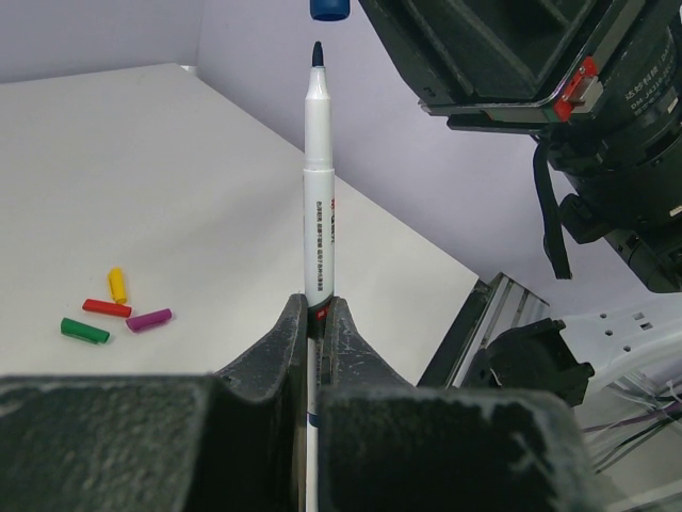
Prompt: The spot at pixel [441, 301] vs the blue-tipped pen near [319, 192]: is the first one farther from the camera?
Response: Yes.

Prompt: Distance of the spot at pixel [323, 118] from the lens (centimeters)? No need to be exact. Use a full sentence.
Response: The distance between the lens and the spot at pixel [323, 118] is 12 cm.

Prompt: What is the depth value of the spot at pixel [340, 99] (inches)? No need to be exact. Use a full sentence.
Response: Seen from the camera, the spot at pixel [340, 99] lies at a depth of 28 in.

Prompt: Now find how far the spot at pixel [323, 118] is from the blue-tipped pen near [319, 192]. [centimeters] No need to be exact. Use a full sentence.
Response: As the crow flies, the blue-tipped pen near [319, 192] to the spot at pixel [323, 118] is 2 cm.

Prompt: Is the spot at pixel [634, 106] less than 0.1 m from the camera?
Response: No.

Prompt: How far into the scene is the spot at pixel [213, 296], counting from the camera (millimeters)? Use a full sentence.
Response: The spot at pixel [213, 296] has a depth from the camera of 464 mm.

